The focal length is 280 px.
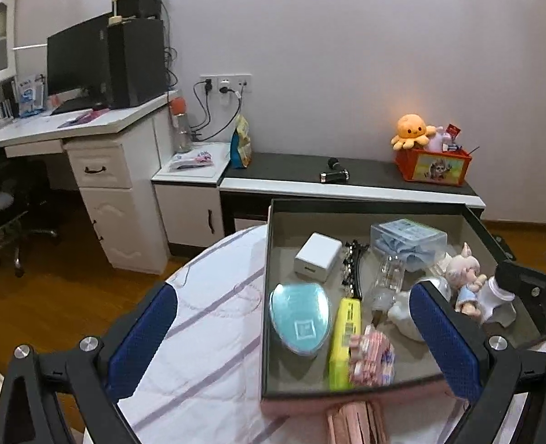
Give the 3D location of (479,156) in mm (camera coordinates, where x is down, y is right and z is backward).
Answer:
(-353, 1174, -1250)

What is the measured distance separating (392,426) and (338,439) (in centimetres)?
6.1

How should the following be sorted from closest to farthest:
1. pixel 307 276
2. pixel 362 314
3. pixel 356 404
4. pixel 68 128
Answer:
pixel 356 404 < pixel 362 314 < pixel 307 276 < pixel 68 128

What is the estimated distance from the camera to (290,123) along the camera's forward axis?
1301 mm

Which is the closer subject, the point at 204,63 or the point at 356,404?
the point at 356,404

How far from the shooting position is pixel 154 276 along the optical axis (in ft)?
4.100

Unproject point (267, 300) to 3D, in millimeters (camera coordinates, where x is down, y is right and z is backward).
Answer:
(67, -5, -234)

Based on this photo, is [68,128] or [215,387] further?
[68,128]

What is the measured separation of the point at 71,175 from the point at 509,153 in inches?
115.63

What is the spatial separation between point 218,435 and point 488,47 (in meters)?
1.699

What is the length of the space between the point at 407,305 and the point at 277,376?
0.137 metres

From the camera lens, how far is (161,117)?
1121 millimetres

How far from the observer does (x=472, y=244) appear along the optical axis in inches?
12.42

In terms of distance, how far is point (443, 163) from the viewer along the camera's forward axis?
3.572 feet

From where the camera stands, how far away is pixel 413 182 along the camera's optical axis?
1156 millimetres

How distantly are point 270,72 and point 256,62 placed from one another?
84mm

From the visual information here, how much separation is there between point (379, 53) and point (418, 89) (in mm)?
265

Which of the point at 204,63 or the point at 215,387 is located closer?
the point at 215,387

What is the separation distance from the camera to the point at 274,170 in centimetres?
124.0

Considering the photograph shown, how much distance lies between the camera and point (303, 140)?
52.84 inches

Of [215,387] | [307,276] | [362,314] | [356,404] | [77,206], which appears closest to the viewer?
[356,404]

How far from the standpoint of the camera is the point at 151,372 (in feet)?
0.701

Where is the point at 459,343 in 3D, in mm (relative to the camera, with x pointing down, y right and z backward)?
(38, 56, -65)
